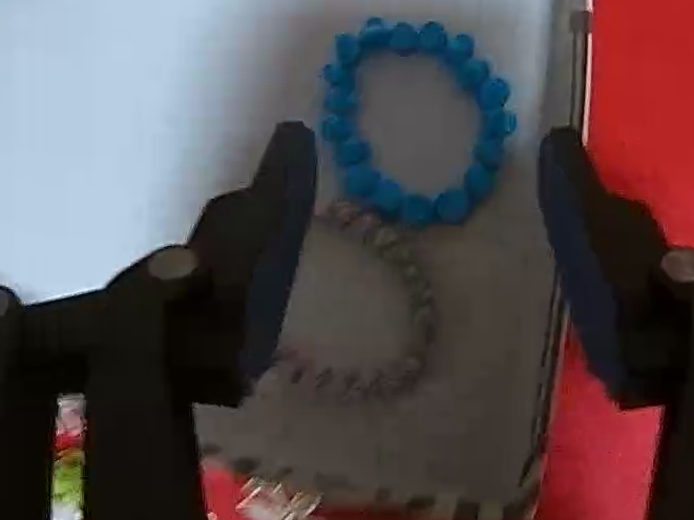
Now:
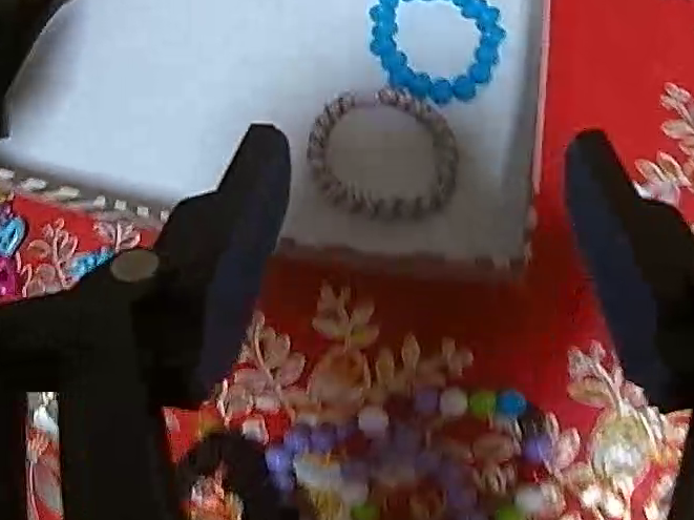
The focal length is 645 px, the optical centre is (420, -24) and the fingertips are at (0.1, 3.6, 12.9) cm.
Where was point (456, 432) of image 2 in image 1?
out of view
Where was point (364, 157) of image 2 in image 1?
[308, 302]
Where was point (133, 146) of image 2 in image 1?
[29, 227]
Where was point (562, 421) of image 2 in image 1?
out of view
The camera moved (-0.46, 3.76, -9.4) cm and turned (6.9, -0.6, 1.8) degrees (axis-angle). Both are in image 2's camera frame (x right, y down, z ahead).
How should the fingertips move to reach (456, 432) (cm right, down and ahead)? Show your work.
Match in image 1: out of view, so can't triangulate
Depth ≈ 17.0 cm
Right of the camera ≈ 1.2 cm
Down from the camera ≈ 14.7 cm
Offset = (right, down, depth) - fingertips = (1.2, 14.7, 17.0) - (0.1, 3.6, 12.9) = (1.1, 11.1, 4.1) cm
Would closing now pinch that exact spot? no
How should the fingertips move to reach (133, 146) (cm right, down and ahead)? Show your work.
Match in image 1: (29, 227)
Lens distortion: too large to triangulate
Depth ≈ 26.0 cm
Right of the camera ≈ -12.8 cm
Down from the camera ≈ 7.6 cm
Offset = (right, down, depth) - fingertips = (-12.8, 7.6, 26.0) - (0.1, 3.6, 12.9) = (-12.9, 4.0, 13.1) cm
Would closing now pinch that exact spot? no
